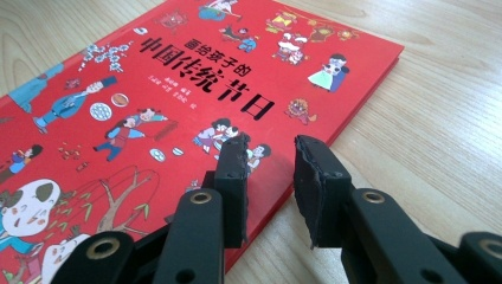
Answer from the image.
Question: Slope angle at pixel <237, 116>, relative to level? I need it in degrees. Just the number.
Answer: 1

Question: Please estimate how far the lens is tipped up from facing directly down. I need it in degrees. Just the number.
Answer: 34

